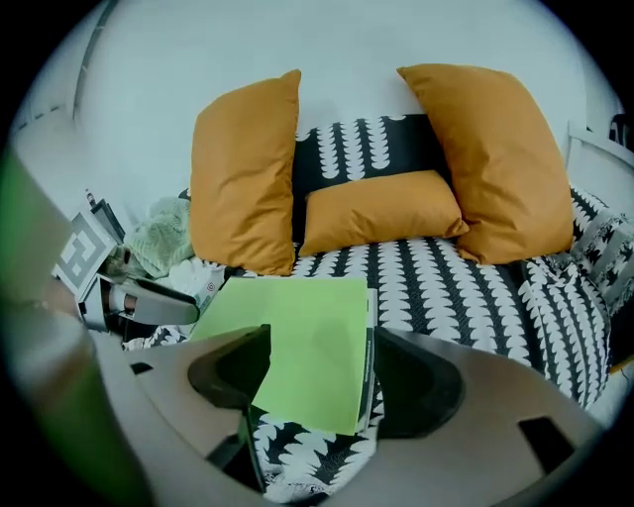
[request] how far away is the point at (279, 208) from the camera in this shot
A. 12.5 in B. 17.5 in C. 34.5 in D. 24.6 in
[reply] A
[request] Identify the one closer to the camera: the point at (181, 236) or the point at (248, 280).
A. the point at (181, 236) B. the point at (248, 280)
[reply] B
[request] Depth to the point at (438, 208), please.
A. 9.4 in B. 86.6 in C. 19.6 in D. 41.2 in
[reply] A
